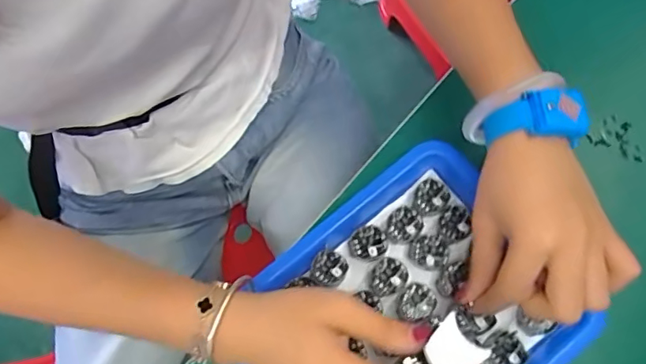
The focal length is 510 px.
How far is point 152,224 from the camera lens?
0.519 meters

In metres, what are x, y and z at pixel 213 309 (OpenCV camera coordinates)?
(-0.064, 0.075, 0.299)

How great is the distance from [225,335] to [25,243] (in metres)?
0.142

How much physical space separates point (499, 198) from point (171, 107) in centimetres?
27.0

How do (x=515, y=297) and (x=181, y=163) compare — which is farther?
(x=181, y=163)

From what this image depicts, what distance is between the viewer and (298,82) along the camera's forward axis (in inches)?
20.00

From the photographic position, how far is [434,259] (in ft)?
1.216

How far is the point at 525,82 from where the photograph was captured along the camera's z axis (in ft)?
1.070

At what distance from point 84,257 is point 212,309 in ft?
0.306

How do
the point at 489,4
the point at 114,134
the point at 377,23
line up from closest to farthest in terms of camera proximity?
the point at 489,4 < the point at 114,134 < the point at 377,23

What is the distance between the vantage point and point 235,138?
1.518ft

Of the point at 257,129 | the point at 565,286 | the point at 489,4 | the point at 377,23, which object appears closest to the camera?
the point at 565,286

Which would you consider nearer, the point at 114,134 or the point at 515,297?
the point at 515,297

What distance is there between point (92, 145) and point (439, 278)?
12.15 inches

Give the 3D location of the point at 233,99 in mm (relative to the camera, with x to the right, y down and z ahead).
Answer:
(-79, -73, 450)

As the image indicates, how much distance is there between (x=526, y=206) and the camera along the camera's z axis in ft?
0.950

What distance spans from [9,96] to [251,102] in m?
0.221

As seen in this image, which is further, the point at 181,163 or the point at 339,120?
the point at 339,120

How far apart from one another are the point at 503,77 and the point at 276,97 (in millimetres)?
227

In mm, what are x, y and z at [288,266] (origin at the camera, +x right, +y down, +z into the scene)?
(-26, 63, 380)

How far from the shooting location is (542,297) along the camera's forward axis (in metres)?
0.292

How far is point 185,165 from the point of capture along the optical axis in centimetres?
45.2

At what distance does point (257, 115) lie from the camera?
1.569ft
